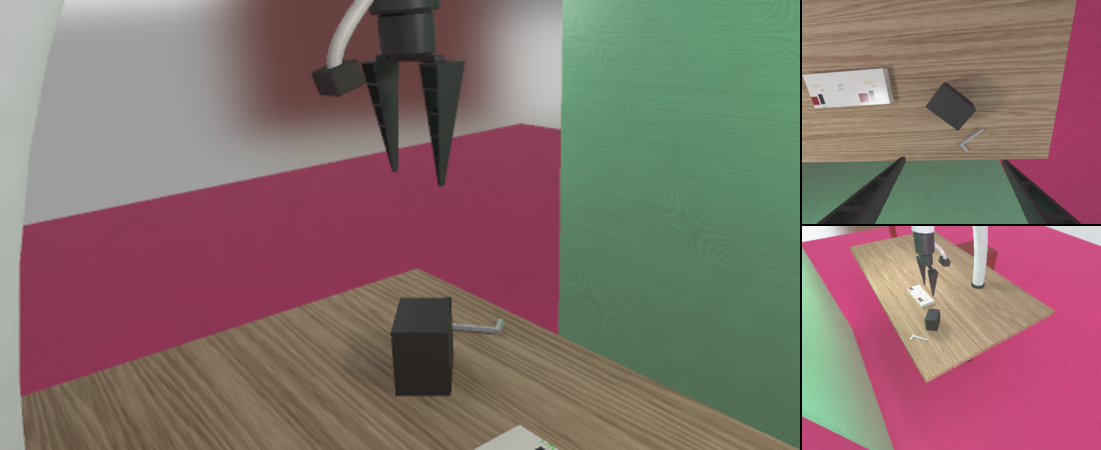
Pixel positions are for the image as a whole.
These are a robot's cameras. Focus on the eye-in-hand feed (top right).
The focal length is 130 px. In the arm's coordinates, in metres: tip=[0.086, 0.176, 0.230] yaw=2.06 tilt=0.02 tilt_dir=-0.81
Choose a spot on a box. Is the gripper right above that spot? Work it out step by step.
Box: pixel (951, 106)
Going straight down, the gripper lands at: (955, 113)
Offset right in the picture: about -0.009 m
Offset up in the picture: about 0.015 m
Picture right, in the arm's axes = (cos(yaw), sin(yaw)) = (cos(2.06), sin(2.06)) = (-0.470, 0.883)
Picture up, in the arm's axes = (-sin(yaw), cos(yaw)) = (-0.883, -0.470)
Move = offset right * picture right + offset up * picture up = -0.009 * (-0.470, 0.883) + 0.015 * (-0.883, -0.470) = (-0.009, -0.015) m
Goal = tip + move = (0.086, 0.176) + (-0.009, -0.015) = (0.077, 0.161) m
Length of the move = sqrt((-0.009)^2 + (-0.015)^2) = 0.017 m
Lined up (within 0.02 m)? 0.017 < 0.02, so yes
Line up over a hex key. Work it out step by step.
Hex key: pixel (969, 138)
Going straight down, the gripper lands at: (955, 113)
Offset right in the picture: about 0.038 m
Offset up in the picture: about -0.092 m
Picture right, in the arm's axes = (cos(yaw), sin(yaw)) = (cos(2.06), sin(2.06)) = (-0.470, 0.883)
Picture up, in the arm's axes = (-sin(yaw), cos(yaw)) = (-0.883, -0.470)
Move = offset right * picture right + offset up * picture up = 0.038 * (-0.470, 0.883) + (-0.092) * (-0.883, -0.470) = (0.063, 0.077) m
Goal = tip + move = (0.086, 0.176) + (0.063, 0.077) = (0.149, 0.253) m
Length of the move = sqrt(0.063^2 + 0.077^2) = 0.099 m
Already lined up (within 0.02 m)? 0.099 >= 0.02, so no
